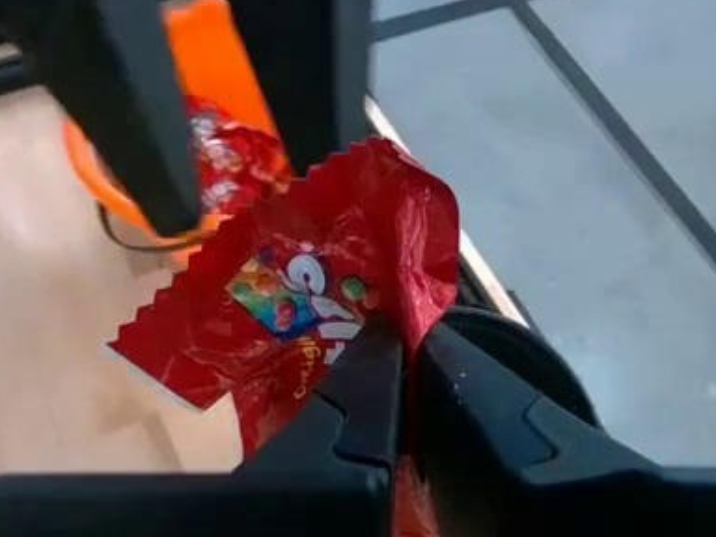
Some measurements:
From the camera, how far is the red candy at column 310, row 289?
A. 0.118 metres
B. 0.028 metres
C. 0.058 metres
A. 0.118 metres
Estimate the extra distance from the camera to the spot at column 670, row 299 compared with the spot at column 97, row 288.
A. 1.038 metres
B. 0.480 metres
A. 1.038 metres
What's the 3D distance the spot at column 614, row 112 to the red candy at column 310, row 289?
A. 2.955 metres
B. 1.828 metres
B. 1.828 metres
